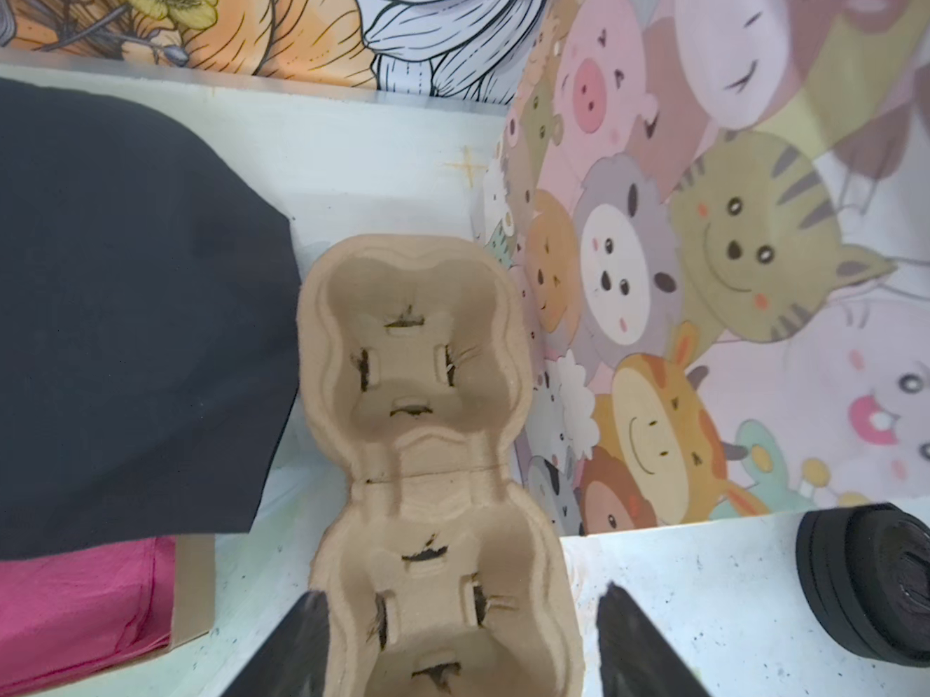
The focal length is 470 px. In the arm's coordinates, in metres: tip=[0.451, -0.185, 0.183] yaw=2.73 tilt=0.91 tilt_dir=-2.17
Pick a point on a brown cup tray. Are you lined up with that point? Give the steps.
Brown cup tray: pixel (429, 455)
Where the gripper would land, going straight down: (393, 597)
Gap right in the picture ≈ 0.008 m
Gap up in the picture ≈ 0.052 m
Picture right, in the arm's axes = (cos(yaw), sin(yaw)) = (cos(2.73), sin(2.73)) = (-0.916, 0.400)
Picture up, in the arm's axes = (-sin(yaw), cos(yaw)) = (-0.400, -0.916)
Move = gap right × picture right + gap up × picture up = 0.008 × (-0.916, 0.400) + 0.052 × (-0.400, -0.916) = (-0.028, -0.044) m
New position = tip + move = (0.451, -0.185) + (-0.028, -0.044) = (0.423, -0.229) m
Length of the move = √((-0.028)² + (-0.044)²) = 0.052 m
Lined up (within 0.02 m)? 0.052 ≥ 0.02, so no
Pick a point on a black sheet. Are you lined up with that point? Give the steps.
Black sheet: pixel (29, 294)
Where the gripper would land, going straight down: (393, 597)
Gap right in the picture ≈ -0.167 m
Gap up in the picture ≈ 0.115 m
Picture right, in the arm's axes = (cos(yaw), sin(yaw)) = (cos(2.73), sin(2.73)) = (-0.916, 0.400)
Picture up, in the arm's axes = (-sin(yaw), cos(yaw)) = (-0.400, -0.916)
Move = gap right × picture right + gap up × picture up = -0.167 × (-0.916, 0.400) + 0.115 × (-0.400, -0.916) = (0.107, -0.172) m
New position = tip + move = (0.451, -0.185) + (0.107, -0.172) = (0.558, -0.357) m
Length of the move = √(0.107² + (-0.172)²) = 0.203 m
Lined up (within 0.02 m)? 0.203 ≥ 0.02, so no
